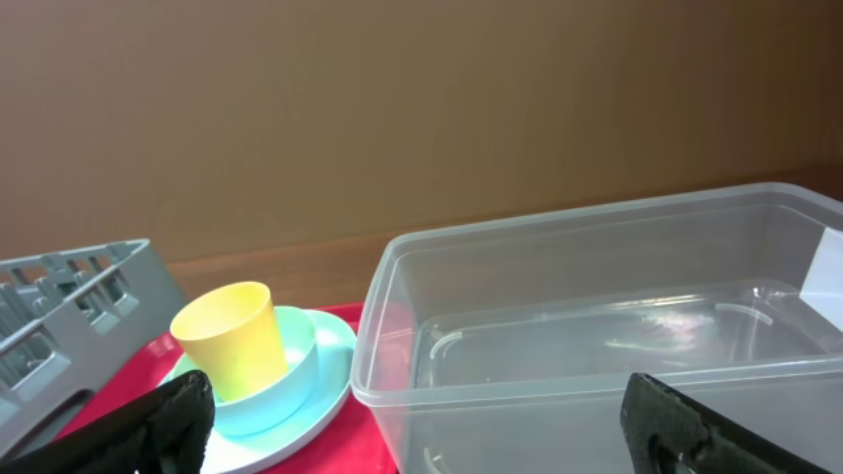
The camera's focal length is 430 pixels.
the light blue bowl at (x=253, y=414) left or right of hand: left
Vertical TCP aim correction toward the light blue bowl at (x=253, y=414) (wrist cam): down
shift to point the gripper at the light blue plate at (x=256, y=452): 11.9 centimeters left / 20.3 centimeters down
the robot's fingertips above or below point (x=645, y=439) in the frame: above
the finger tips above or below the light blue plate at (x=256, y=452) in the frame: above
